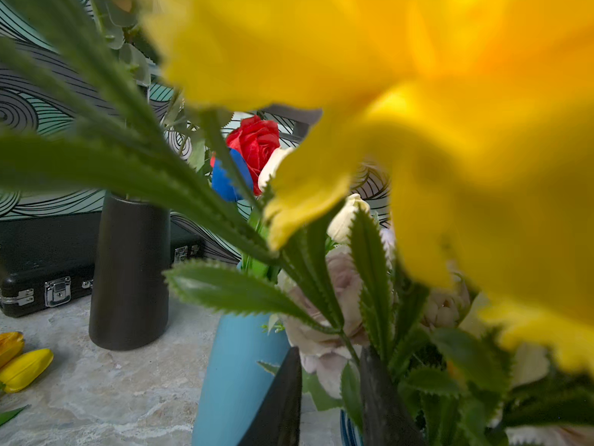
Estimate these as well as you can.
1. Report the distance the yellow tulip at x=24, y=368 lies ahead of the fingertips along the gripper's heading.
~4.9 inches
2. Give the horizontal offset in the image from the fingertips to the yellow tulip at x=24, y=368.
13.7 inches to the left
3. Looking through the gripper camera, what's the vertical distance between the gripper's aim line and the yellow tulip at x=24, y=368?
7.5 inches down
